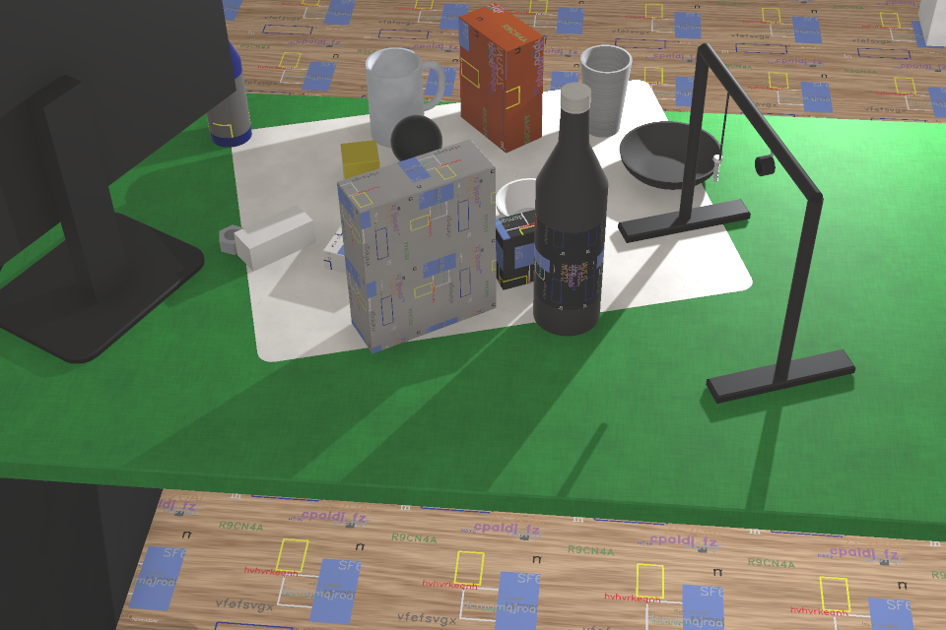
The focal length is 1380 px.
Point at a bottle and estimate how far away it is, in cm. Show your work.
Pixel: (570, 224)
Opposite edges: (535, 208), (606, 209)
Size in the image = sqrt((606 - 535)**2 + (209 - 208)**2) = 71 px
True size ~ 7.4 cm
Distance = focal length * true size / size in the image = 1380 * 7.4 / 71 = 143.8 cm
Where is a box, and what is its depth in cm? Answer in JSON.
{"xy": [501, 77], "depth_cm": 172.1}
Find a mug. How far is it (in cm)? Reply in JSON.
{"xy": [397, 89], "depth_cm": 174.1}
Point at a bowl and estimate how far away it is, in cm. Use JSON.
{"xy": [665, 154], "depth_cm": 177.9}
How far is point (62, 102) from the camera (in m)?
1.41
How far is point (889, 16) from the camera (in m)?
3.45
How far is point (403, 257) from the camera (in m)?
1.46
